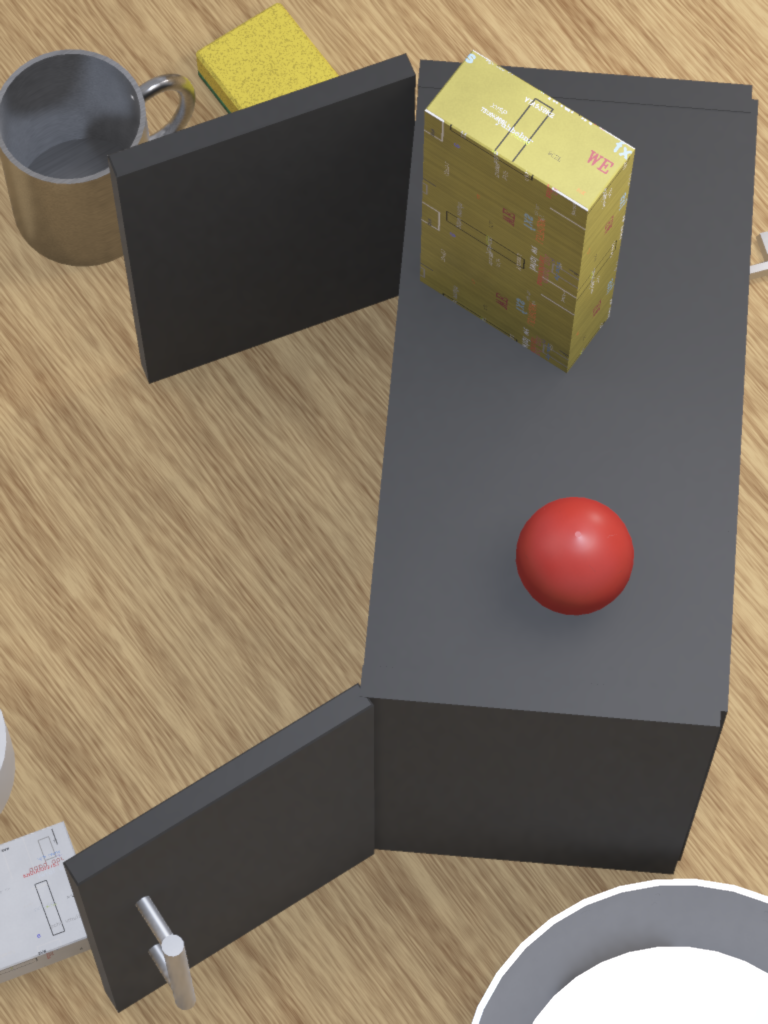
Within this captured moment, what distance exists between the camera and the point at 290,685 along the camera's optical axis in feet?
6.030

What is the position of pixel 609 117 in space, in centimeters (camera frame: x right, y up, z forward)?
(11.7, 20.4, 167.8)

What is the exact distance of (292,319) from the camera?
1.900m

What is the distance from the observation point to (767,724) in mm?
1830

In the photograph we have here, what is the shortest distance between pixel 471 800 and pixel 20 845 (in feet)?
0.847

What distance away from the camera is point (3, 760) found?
1771mm

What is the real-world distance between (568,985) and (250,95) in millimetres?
570

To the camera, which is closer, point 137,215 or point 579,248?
point 579,248

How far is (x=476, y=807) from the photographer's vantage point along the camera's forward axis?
1711 mm

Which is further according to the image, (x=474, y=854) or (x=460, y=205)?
(x=474, y=854)

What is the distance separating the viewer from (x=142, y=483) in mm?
1884

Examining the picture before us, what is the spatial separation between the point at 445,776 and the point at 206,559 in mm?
265

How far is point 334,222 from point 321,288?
0.078 metres

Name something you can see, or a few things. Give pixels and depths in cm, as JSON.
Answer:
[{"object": "box", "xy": [521, 210], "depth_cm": 150.1}, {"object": "mug", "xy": [74, 140], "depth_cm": 196.4}]

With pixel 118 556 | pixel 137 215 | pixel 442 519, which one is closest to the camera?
pixel 442 519

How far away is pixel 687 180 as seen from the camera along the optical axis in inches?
65.51

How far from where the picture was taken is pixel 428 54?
199.1 cm

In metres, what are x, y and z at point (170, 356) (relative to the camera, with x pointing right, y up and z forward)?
(-0.124, 0.090, 1.882)
